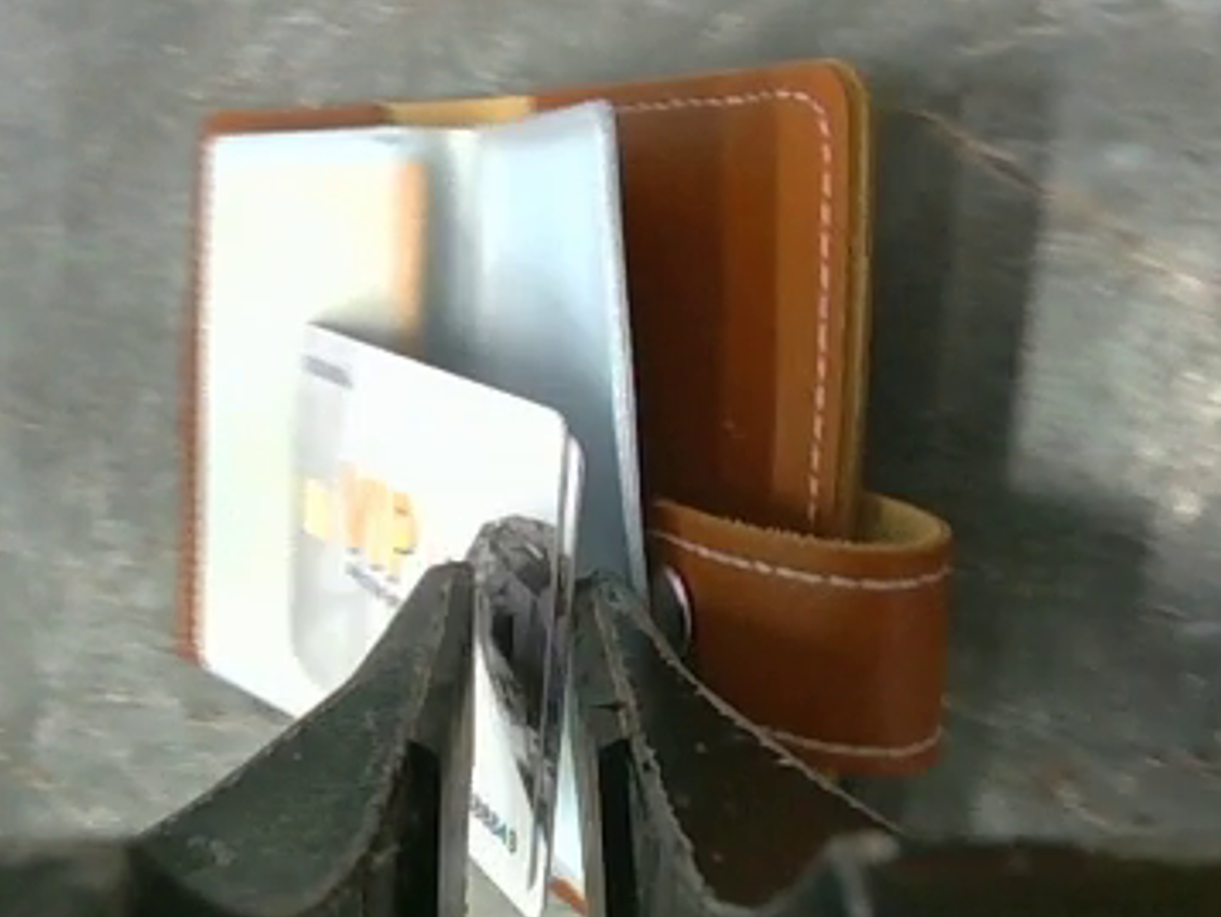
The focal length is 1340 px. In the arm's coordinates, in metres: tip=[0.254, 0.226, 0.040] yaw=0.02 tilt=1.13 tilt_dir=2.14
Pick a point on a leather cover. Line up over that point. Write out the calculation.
Leather cover: pixel (812, 576)
Where the gripper would land: (519, 601)
Gap right in the image ≈ 0.035 m
Gap up in the image ≈ 0.005 m
Image right, in the arm's axes = (cos(yaw), sin(yaw)) = (cos(0.02), sin(0.02)) = (1.000, 0.020)
Image up, in the arm's axes = (-sin(yaw), cos(yaw)) = (-0.020, 1.000)
Move = gap right × image right + gap up × image up = 0.035 × (1.000, 0.020) + 0.005 × (-0.020, 1.000) = (0.035, 0.006) m
Goal = tip + move = (0.254, 0.226) + (0.035, 0.006) = (0.289, 0.232) m
Distance to move = √(0.035² + 0.006²) = 0.036 m
Already lined up (within 0.02 m)? 0.036 ≥ 0.02, so no
